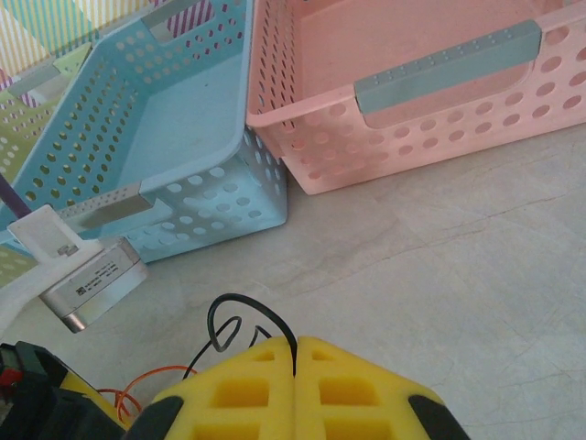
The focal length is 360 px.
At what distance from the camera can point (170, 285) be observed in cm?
27.0

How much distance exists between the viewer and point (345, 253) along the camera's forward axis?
0.735ft

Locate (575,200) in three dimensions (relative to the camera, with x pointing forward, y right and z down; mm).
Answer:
(185, 149, -11)

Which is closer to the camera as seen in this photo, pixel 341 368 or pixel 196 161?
pixel 341 368

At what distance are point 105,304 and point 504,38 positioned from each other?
0.211 meters

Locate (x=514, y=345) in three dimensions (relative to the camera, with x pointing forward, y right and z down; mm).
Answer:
(162, 102, 56)

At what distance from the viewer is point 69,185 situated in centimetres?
32.6

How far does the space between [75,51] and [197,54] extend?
15.4 centimetres

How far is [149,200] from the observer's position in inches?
8.07

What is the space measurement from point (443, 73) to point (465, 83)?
2.4cm

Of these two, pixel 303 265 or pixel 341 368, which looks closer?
pixel 341 368

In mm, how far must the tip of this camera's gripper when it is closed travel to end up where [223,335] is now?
145

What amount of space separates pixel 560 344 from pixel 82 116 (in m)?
0.420

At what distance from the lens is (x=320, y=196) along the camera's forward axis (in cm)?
25.8

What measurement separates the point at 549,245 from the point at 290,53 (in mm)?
259

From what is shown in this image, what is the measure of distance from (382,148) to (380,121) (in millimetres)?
20

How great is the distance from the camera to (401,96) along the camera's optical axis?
17.2 cm

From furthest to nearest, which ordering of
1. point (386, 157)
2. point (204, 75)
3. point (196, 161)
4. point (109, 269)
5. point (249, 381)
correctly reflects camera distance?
point (204, 75)
point (386, 157)
point (196, 161)
point (109, 269)
point (249, 381)

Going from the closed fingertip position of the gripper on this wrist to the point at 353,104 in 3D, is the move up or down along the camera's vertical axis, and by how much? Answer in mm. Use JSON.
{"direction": "up", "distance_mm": 94}

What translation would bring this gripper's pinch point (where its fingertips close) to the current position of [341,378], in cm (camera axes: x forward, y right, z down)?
(-2.2, 0.9, -0.4)

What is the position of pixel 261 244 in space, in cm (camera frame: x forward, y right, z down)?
(25.6, -1.9, 1.6)

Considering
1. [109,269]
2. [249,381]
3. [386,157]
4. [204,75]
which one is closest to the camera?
[249,381]

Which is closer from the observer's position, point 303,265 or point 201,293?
point 303,265

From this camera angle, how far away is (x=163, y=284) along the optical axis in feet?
0.898

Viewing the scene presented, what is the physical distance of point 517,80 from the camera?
0.178 metres

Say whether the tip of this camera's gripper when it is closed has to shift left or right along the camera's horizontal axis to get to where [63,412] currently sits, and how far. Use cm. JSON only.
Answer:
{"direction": "left", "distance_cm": 8.7}

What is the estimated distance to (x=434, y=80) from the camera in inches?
6.50
